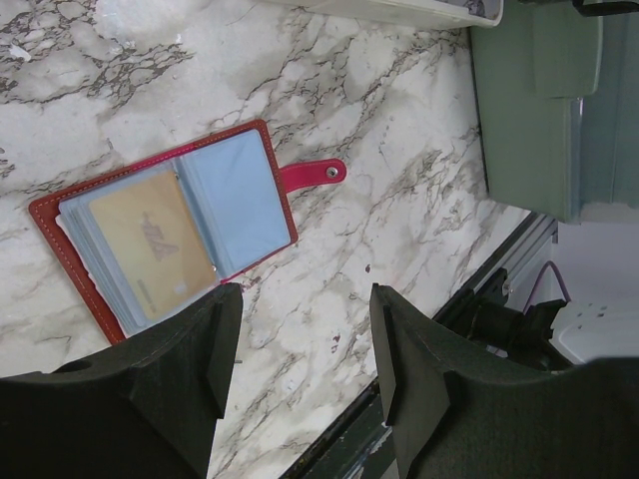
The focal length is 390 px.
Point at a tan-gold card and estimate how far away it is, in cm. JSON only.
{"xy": [145, 222], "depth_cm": 24.1}
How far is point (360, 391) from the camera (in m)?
0.452
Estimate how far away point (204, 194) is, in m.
0.266
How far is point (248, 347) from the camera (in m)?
0.330
